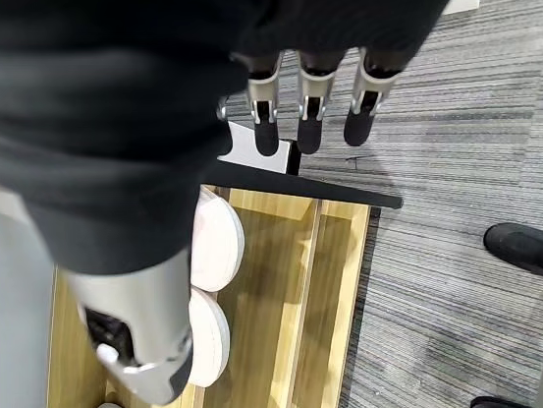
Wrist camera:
Query: How far does pixel (274, 369) lie from the point of view of this shot? Tell me briefly.
Result: The distance from the camera to pixel (274, 369) is 45.8 cm.
Query: Can you tell how far pixel (273, 95) is from the camera? Tell me briefly.
Result: From the viewpoint of this photo, pixel (273, 95) is 14.1 cm away.
Query: What distance separates pixel (537, 0) from the camera? Tell me briefly.
Result: Looking through the camera, pixel (537, 0) is about 53.2 cm away.
Query: the depth at pixel (391, 163)? Tell me briefly.
Result: Along the camera's viewing axis, pixel (391, 163) is 65.9 cm out.
Query: Check whether pixel (64, 326) lies at a greater depth than pixel (540, 323).
Result: No
Query: What's the as-the-crow-flies distance from pixel (64, 326) to pixel (391, 163)? Tell me briefly.
Result: A straight line from pixel (64, 326) to pixel (391, 163) would be 63.6 cm long.
